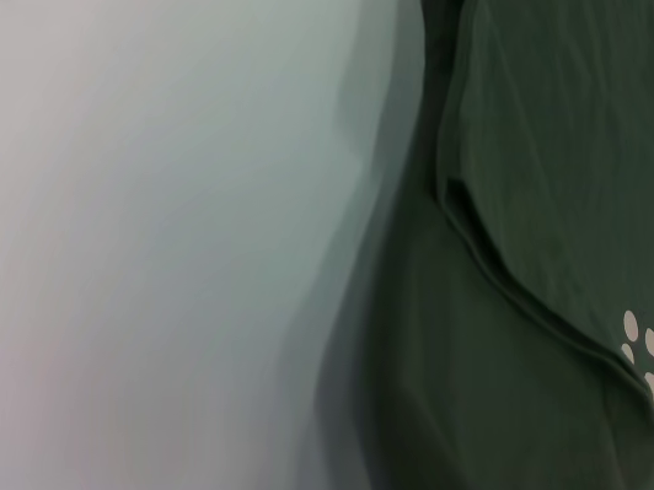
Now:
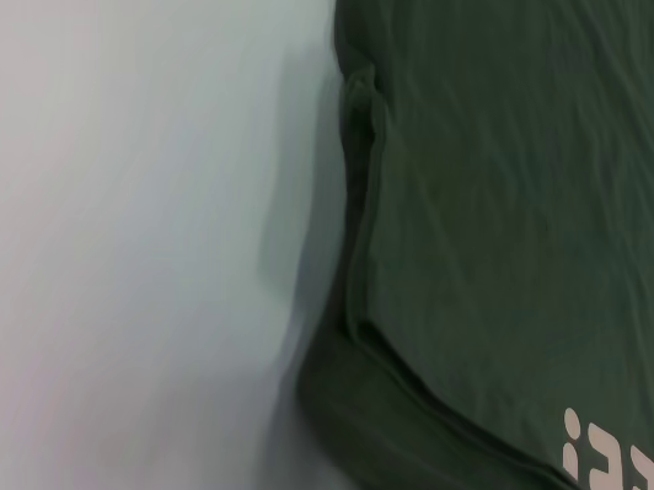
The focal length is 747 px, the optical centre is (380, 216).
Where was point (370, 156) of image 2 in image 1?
[458, 19]
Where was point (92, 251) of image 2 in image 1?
[183, 71]
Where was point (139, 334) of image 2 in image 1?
[228, 164]
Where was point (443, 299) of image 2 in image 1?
[521, 177]
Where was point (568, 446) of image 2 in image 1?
[626, 347]
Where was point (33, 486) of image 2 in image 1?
[125, 296]
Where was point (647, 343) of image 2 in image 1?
out of view
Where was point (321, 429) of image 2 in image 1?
[398, 288]
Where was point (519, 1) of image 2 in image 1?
out of view
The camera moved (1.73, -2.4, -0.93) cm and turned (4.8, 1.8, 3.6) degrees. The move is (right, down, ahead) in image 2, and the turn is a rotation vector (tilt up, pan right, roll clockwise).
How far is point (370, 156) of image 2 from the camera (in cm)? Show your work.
In image 1: (458, 19)
Lens distortion: small
With the camera's turn undone = (458, 19) rotated by (-4.8, -1.8, -3.6) degrees = (423, 81)
Parallax in y = 81 - 156 = -75 px
Pixels from centre = 81 - 216 = -135 px
Depth = (focal length × move down - pixels from centre × move ahead) / parallax = (747 × (-2.4) - (-135) × (-0.93)) / (-75) = (-1792.8 - 125.55) / (-75) = -1918.35 / (-75) = 25.6 cm
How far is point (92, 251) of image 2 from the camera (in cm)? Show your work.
In image 1: (183, 71)
Lens distortion: small
With the camera's turn undone = (183, 71) rotated by (-4.8, -1.8, -3.6) degrees = (153, 147)
Parallax in y = 147 - 251 = -104 px
Pixels from centre = 147 - 216 = -69 px
Depth = (focal length × move down - pixels from centre × move ahead) / parallax = (747 × (-2.4) - (-69) × (-0.93)) / (-104) = (-1792.8 - 64.17) / (-104) = -1856.97 / (-104) = 17.9 cm
